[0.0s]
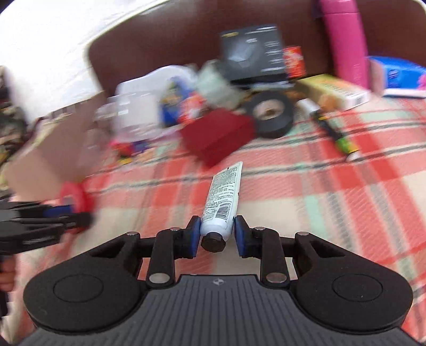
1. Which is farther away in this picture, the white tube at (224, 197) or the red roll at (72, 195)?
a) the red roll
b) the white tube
a
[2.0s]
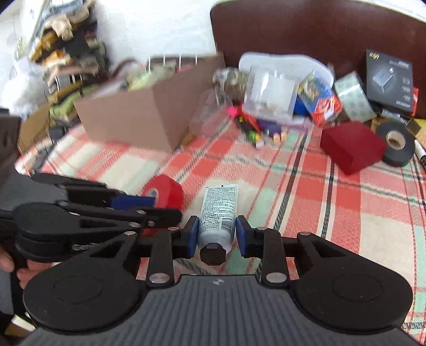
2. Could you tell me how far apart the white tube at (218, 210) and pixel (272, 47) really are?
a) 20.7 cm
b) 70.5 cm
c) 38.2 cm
c
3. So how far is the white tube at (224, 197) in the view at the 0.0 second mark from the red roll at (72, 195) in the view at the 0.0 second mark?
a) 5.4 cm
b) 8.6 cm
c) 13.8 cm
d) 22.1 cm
d
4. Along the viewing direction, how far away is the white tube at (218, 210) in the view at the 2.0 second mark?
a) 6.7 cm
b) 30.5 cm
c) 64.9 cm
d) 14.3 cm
d
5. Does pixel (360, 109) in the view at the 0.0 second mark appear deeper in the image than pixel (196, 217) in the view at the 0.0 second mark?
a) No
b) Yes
b
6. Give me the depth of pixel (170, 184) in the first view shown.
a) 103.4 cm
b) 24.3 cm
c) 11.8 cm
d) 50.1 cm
b
